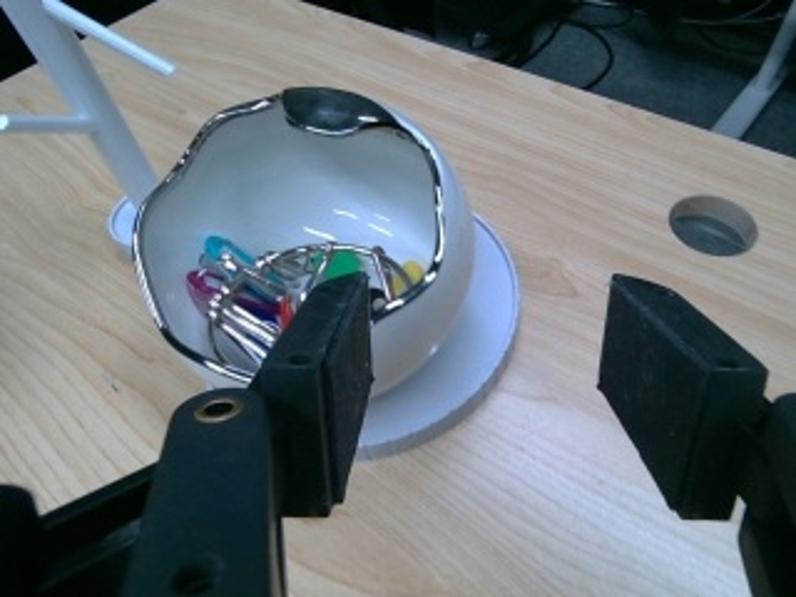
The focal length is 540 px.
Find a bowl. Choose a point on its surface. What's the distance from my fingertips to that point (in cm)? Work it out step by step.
Where the fingertips would meet: at (487, 329), depth ~ 11.2 cm
Bowl: at (312, 180), depth ~ 26.0 cm
Ahead = object depth - fingertip depth = 26.0 - 11.2 = 14.8 cm
Right of the fingertips ~ -7.2 cm
Down from the fingertips ~ -6.3 cm
Straight-line distance = sqrt(ahead**2 + right**2 + down**2) = sqrt(14.8**2 + (-7.2)**2 + (-6.3)**2) = 17.6 cm
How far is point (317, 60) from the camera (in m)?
0.442
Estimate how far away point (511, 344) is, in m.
0.274
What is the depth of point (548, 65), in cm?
155.5
